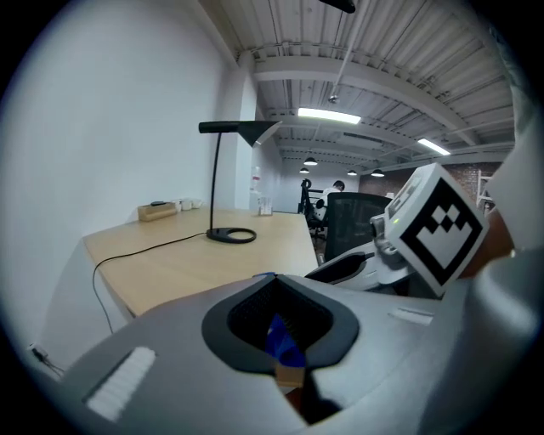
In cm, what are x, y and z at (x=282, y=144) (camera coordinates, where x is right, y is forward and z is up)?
(35.3, 433.2, 270.1)

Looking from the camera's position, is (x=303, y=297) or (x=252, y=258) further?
(x=252, y=258)

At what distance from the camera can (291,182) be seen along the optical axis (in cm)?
474.4

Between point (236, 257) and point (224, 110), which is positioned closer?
point (236, 257)

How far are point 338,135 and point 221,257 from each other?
4.67 meters

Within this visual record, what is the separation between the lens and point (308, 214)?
217.3cm

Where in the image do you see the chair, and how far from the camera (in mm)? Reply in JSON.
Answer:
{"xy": [357, 222], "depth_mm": 639}

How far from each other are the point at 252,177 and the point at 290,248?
201.7 cm

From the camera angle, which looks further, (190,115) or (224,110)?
(224,110)

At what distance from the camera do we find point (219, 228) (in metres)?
0.54

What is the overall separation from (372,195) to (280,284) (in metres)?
0.83

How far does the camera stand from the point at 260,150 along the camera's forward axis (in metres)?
2.81

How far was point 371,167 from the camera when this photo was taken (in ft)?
13.74

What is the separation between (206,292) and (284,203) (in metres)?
4.83

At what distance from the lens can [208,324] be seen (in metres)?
0.05

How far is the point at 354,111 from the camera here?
219.4 cm

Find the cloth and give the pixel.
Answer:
[280, 341]

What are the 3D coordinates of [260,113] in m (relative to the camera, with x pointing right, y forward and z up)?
(-0.259, 2.239, 2.169)

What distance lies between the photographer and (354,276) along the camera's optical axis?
10.1 cm
